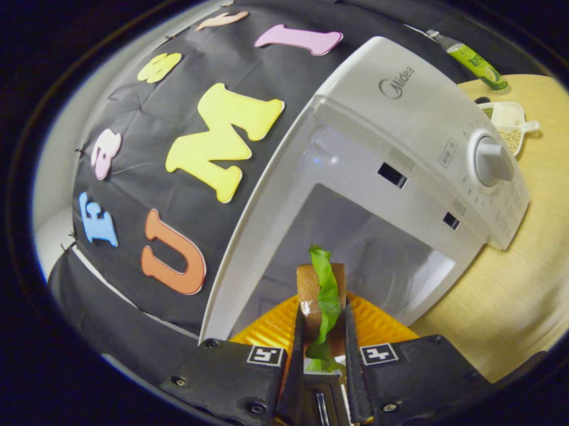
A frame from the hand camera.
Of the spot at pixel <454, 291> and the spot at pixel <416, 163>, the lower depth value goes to the spot at pixel <416, 163>.
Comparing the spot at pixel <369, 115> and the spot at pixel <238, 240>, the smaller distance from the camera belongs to the spot at pixel <369, 115>.
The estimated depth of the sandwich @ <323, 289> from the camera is 10.9 cm.
